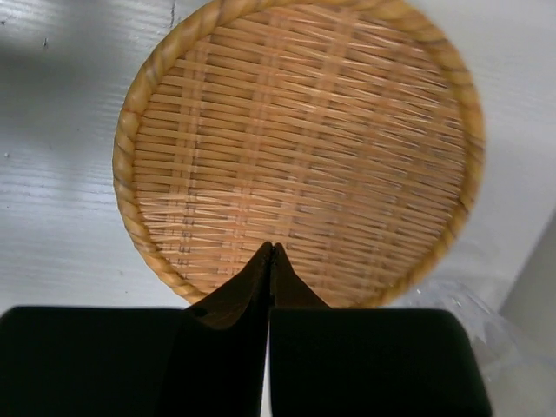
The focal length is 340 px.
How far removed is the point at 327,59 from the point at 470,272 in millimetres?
171

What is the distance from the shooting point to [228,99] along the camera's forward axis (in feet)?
0.478

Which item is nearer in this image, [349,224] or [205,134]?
[205,134]

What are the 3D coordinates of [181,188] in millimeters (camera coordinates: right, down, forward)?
(-49, -9, 161)

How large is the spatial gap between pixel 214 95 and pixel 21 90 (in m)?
0.089

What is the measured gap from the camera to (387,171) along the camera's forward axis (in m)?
0.170

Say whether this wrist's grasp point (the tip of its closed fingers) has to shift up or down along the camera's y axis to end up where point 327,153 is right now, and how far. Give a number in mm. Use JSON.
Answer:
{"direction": "up", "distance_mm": 44}

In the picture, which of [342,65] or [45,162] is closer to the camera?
[342,65]

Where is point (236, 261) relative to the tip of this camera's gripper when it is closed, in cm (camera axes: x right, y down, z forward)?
(-2.0, 1.0, 3.4)

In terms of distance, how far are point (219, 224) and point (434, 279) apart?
0.486 feet

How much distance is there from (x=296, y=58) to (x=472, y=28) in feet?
0.289

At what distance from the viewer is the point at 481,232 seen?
212 millimetres

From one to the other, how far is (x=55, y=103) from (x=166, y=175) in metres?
0.061

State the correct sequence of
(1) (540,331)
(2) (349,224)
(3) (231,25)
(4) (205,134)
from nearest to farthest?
(3) (231,25)
(4) (205,134)
(2) (349,224)
(1) (540,331)

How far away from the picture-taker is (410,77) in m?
0.148

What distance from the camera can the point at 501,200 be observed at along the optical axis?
0.203m

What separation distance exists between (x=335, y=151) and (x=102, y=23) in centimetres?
11.6

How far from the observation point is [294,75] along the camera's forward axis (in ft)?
0.473

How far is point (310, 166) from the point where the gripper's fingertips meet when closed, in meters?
0.045

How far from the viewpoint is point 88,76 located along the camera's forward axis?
0.498ft

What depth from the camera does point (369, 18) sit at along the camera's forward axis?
0.135m

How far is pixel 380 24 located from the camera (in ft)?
0.446

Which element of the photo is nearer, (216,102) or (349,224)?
(216,102)

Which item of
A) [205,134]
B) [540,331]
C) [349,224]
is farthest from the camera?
[540,331]

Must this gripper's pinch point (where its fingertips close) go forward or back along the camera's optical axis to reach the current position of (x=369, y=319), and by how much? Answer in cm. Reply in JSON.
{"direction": "back", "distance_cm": 11.6}

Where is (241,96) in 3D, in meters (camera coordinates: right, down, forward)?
(-0.019, -0.047, 0.146)

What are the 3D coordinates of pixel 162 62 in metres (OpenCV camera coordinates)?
(-0.048, -0.056, 0.133)
